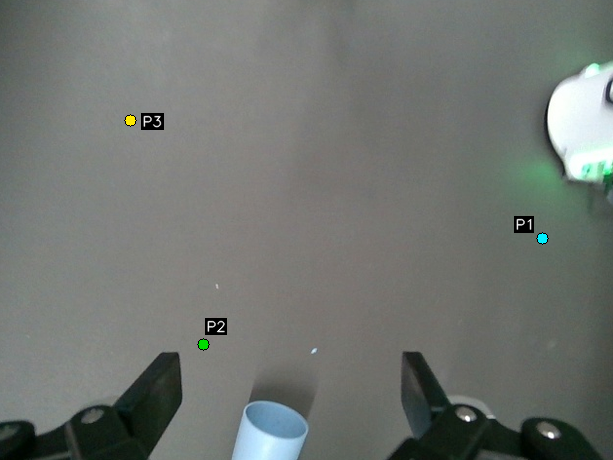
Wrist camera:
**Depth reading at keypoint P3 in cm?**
about 44.6 cm

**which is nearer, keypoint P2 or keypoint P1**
keypoint P2

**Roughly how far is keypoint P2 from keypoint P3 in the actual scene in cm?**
about 28.3 cm

